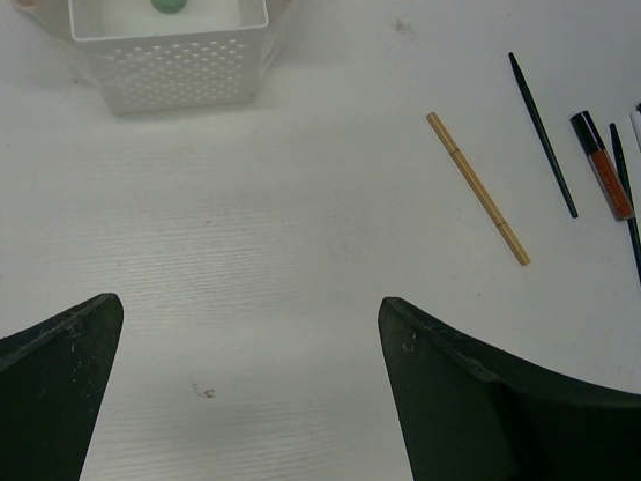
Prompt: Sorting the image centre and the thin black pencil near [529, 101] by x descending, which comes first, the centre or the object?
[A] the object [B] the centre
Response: [A]

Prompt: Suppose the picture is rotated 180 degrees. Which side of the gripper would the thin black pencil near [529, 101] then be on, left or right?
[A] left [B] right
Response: [A]

